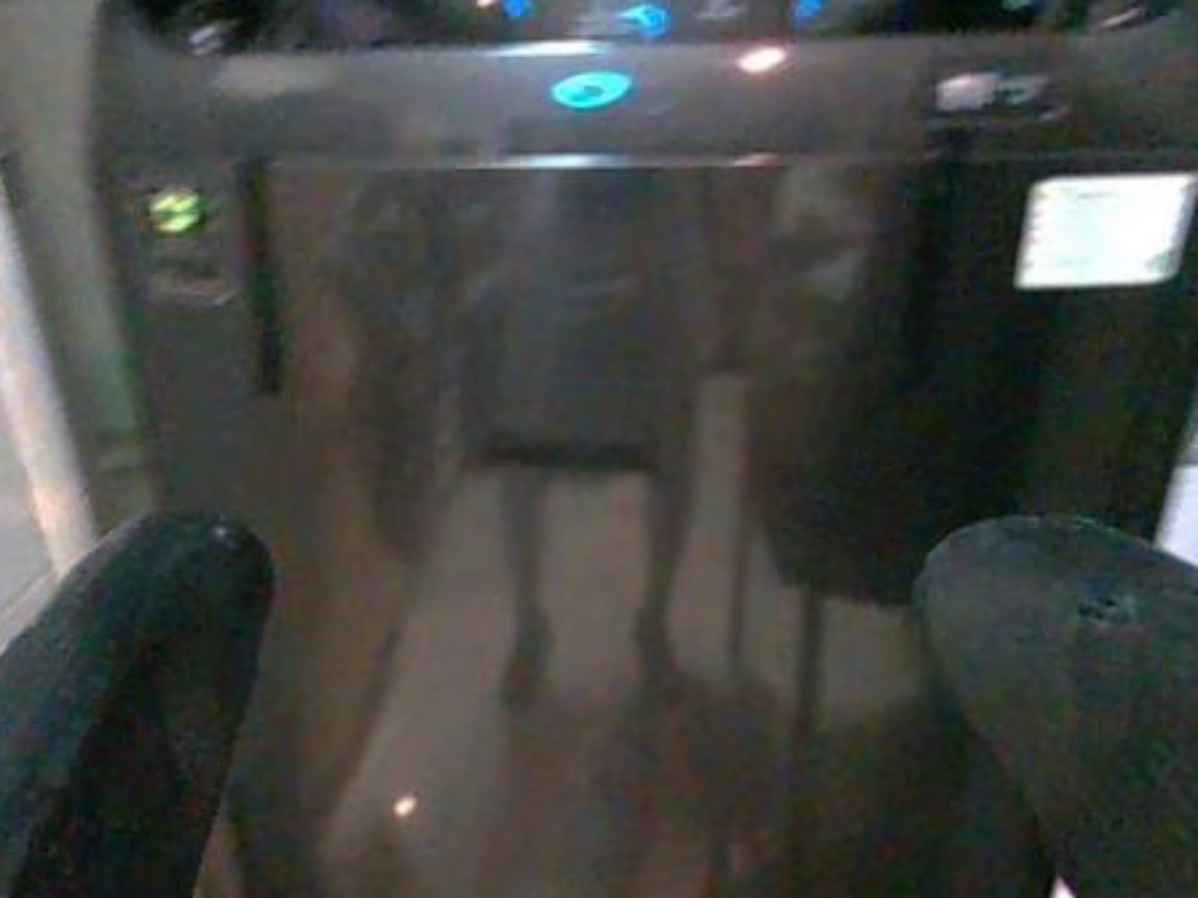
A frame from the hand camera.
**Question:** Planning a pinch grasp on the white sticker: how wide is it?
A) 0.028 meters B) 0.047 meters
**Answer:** B)

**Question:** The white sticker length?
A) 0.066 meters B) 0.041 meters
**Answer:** A)

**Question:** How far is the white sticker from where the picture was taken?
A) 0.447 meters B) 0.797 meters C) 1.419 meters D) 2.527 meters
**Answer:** A)

